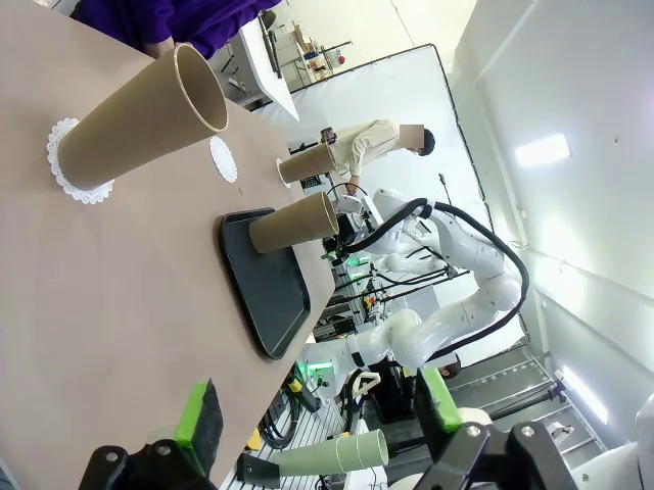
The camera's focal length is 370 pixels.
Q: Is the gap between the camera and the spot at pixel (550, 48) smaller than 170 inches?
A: yes
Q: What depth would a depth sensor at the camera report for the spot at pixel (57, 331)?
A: 9.4 inches
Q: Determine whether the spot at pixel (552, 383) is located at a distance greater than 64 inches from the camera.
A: yes
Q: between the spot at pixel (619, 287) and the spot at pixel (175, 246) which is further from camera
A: the spot at pixel (619, 287)
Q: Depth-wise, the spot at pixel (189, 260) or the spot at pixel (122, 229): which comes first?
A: the spot at pixel (122, 229)
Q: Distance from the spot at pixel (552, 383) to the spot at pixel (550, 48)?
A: 125.9 inches
